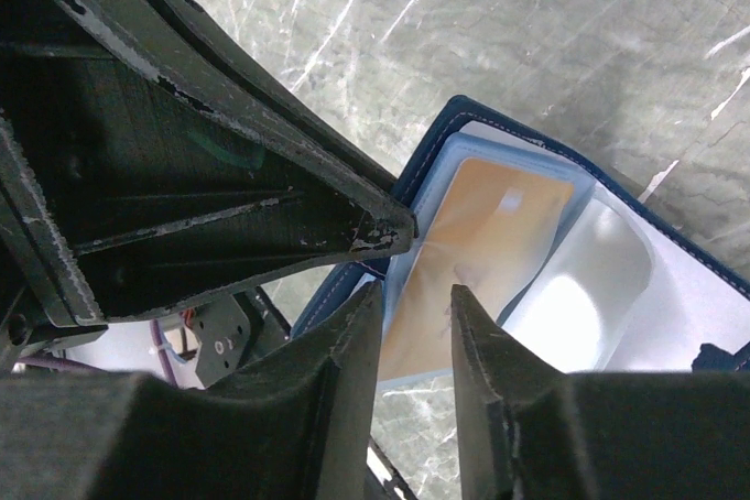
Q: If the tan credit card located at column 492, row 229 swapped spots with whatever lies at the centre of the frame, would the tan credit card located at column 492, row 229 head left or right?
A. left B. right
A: A. left
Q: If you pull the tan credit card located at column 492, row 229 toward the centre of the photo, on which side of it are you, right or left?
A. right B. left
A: B. left
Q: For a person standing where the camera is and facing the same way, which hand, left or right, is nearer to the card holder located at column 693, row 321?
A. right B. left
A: A. right
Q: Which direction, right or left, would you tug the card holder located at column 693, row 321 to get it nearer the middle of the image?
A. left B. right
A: A. left
